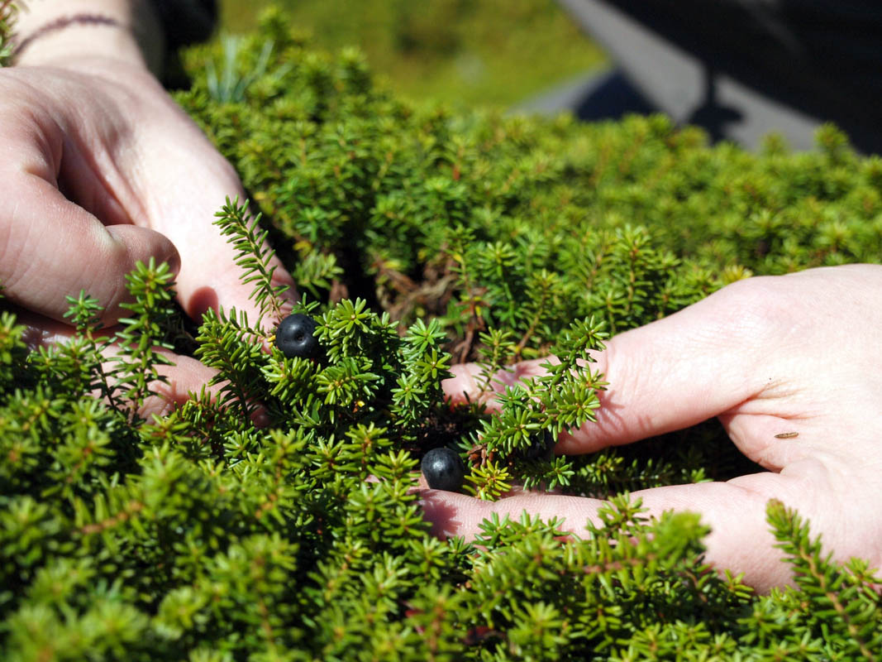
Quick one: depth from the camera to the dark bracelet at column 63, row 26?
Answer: 412 millimeters
